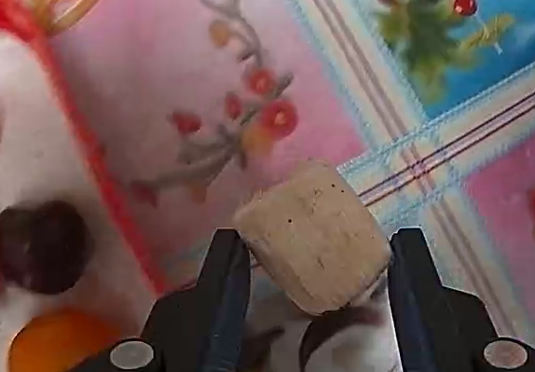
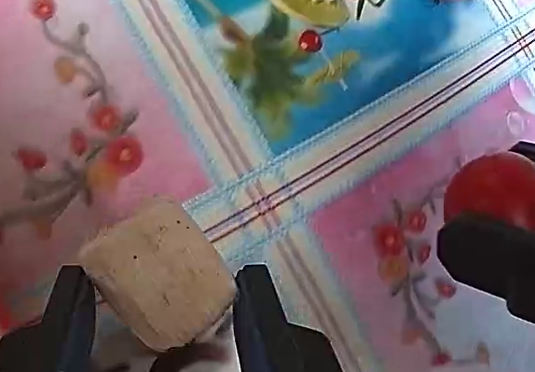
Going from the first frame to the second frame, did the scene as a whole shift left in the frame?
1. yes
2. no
1.
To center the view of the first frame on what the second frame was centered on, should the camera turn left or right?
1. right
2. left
1.
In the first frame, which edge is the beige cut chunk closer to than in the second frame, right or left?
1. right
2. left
1.
